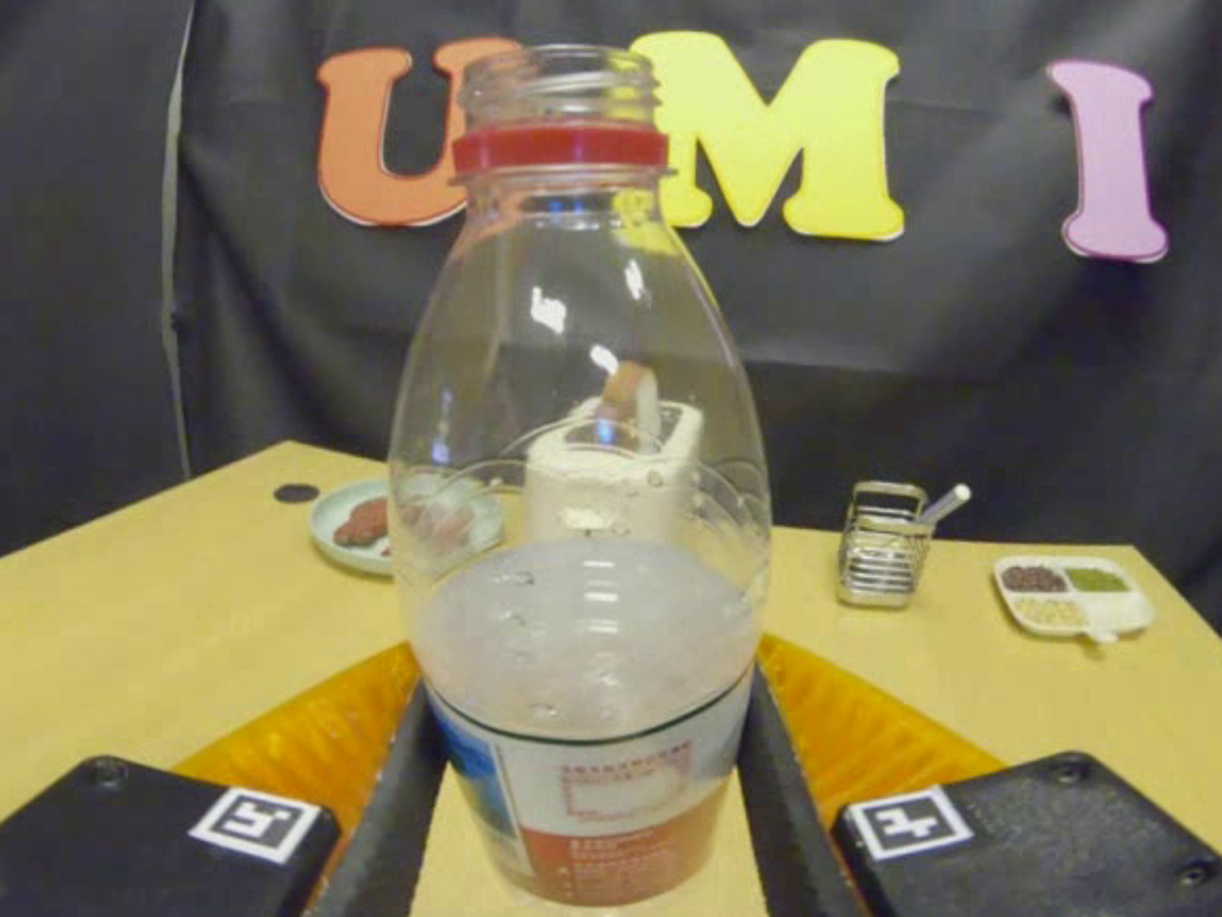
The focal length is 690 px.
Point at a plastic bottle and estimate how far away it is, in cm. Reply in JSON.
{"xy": [580, 494], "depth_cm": 9.4}
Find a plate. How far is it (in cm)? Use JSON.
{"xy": [1067, 595], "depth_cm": 49.8}
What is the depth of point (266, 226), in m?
0.990
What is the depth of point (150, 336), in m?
1.018
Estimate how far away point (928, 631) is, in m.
0.489
